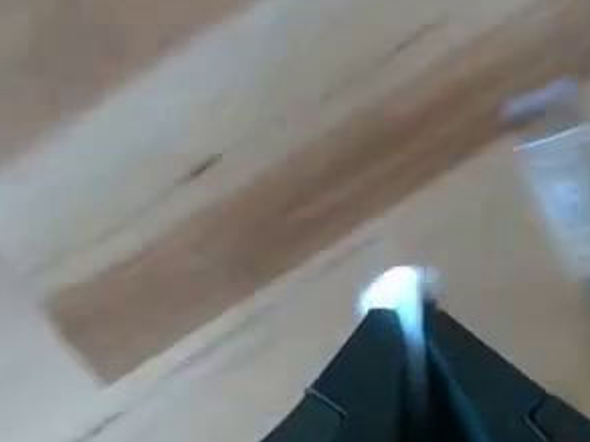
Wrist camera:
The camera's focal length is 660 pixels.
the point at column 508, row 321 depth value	0.130 meters
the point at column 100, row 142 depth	0.123 meters
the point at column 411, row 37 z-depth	0.118 meters
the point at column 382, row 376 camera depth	0.078 meters
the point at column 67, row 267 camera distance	0.129 meters
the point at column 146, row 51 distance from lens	0.119 meters
